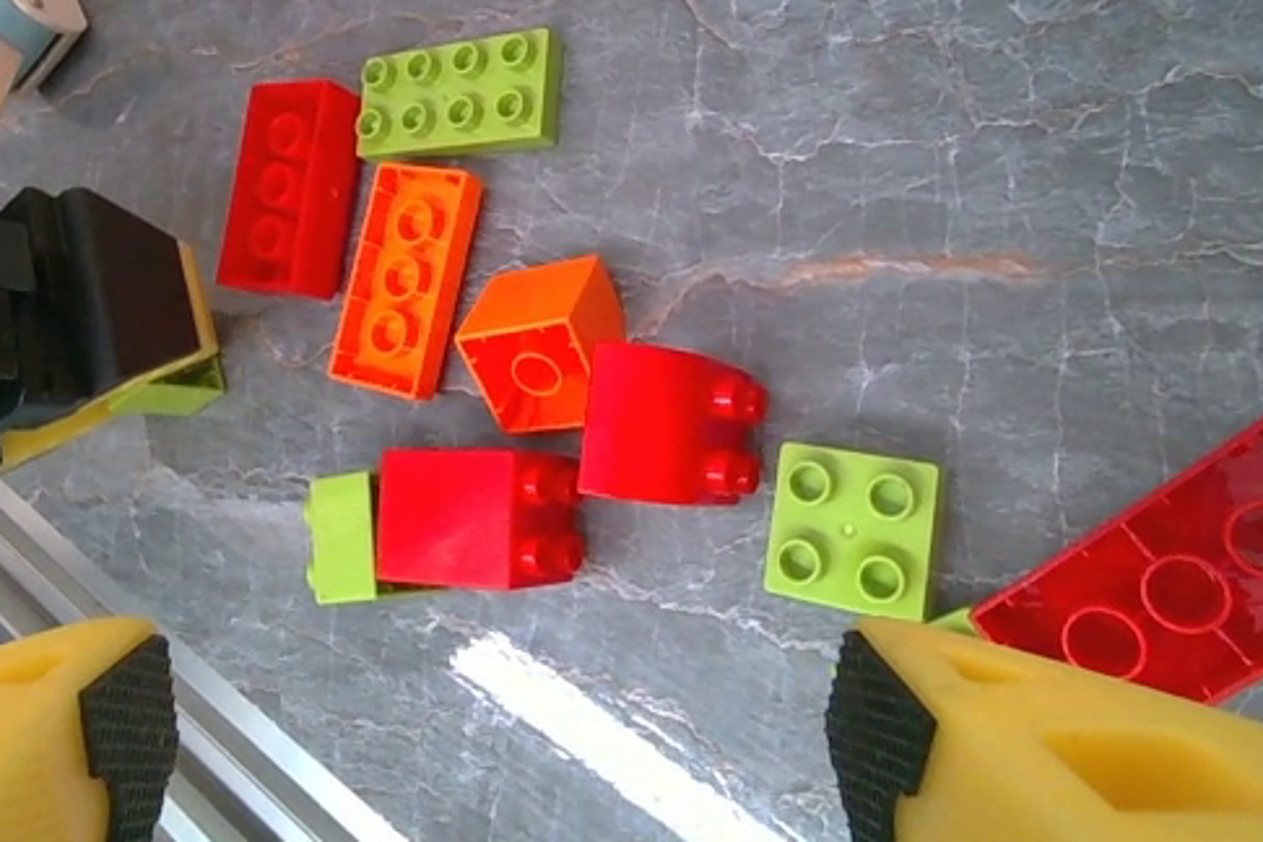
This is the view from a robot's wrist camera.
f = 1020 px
Taking error as where the robot ended minus where it should be, in image x increasing rightward: if it should be at the square green brick at (853,531) but ended at the orange brick at (528,336), is the error positive or negative?
negative

Would it be false to say the square green brick at (853,531) is to the right of the orange brick at (528,336) from the camera's view?
no

